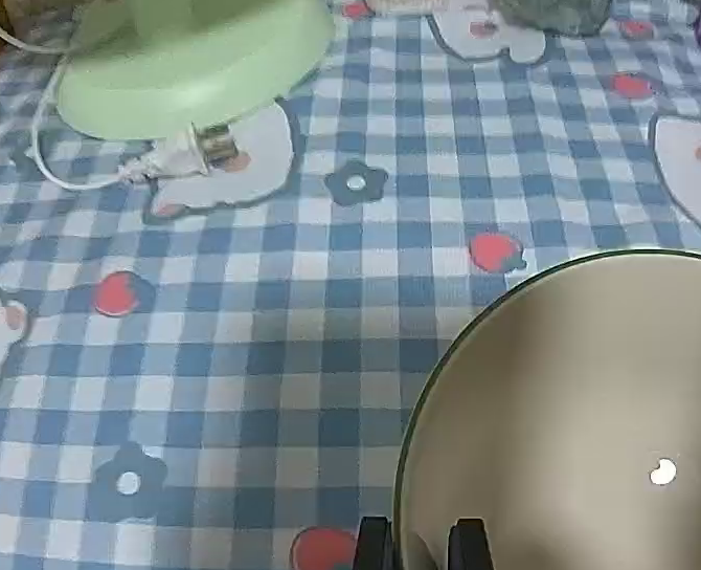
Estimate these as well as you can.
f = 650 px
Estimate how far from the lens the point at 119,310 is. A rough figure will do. Approximately 26 centimetres
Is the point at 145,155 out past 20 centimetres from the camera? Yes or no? Yes
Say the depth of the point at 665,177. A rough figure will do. Approximately 29 centimetres
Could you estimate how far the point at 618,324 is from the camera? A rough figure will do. Approximately 14 centimetres
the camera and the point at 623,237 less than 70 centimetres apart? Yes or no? Yes
